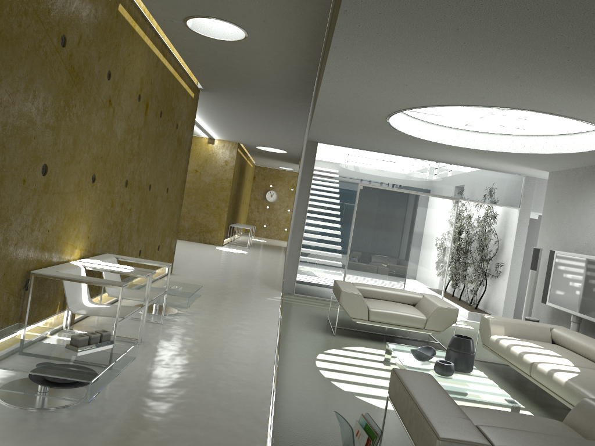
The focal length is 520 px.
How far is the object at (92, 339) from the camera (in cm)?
354.4
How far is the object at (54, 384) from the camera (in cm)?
319.0
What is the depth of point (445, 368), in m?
4.56
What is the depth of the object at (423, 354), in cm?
499.6
